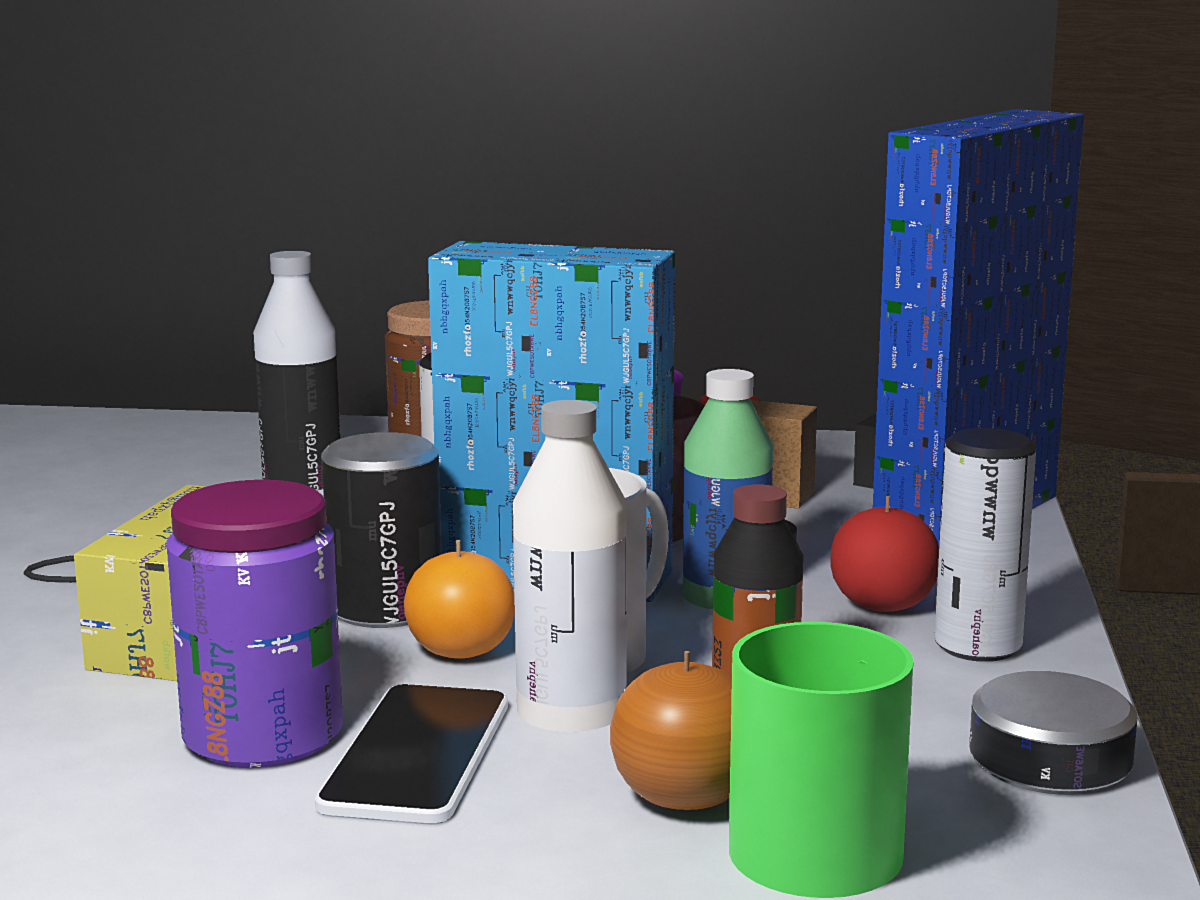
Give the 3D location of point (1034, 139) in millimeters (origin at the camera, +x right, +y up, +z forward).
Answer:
(302, 215, 1249)

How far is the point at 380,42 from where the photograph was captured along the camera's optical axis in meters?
1.65

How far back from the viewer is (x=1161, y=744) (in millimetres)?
2491

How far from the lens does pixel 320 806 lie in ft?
2.97

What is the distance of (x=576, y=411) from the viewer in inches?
38.06

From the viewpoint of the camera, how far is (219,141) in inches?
66.72

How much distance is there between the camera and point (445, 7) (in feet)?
5.36

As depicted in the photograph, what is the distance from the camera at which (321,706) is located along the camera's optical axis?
3.158 feet

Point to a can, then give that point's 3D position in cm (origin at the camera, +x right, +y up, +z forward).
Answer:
(380, 521), at (-13.6, -4.4, 111.6)

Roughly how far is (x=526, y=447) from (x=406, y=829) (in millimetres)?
342

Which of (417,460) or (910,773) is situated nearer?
(910,773)

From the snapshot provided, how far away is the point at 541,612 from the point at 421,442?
21.0 centimetres

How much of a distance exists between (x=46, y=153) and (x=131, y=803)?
3.179ft

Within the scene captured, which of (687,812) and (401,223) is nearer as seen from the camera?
(687,812)

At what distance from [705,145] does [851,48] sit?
15.5cm

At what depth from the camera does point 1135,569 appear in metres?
3.03

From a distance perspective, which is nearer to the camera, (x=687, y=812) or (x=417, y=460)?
(x=687, y=812)

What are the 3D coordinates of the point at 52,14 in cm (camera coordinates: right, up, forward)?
(-51.1, 40.6, 167.9)
